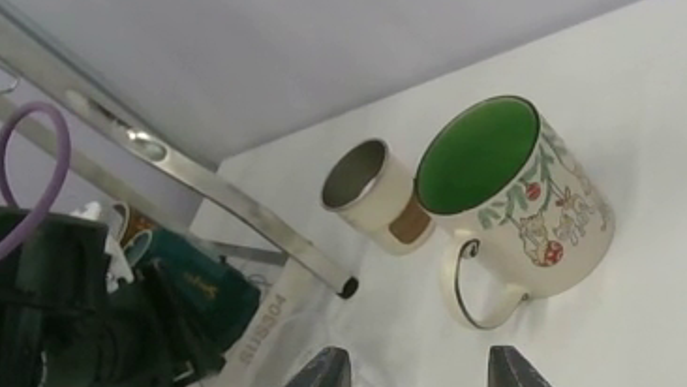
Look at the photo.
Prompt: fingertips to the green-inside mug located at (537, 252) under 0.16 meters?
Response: No

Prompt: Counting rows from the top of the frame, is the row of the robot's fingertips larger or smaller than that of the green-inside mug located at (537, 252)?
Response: Larger

